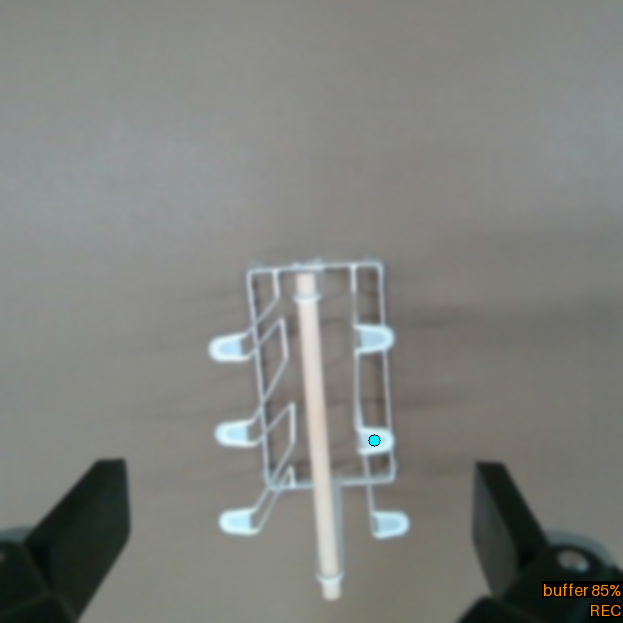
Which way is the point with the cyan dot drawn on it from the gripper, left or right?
Right
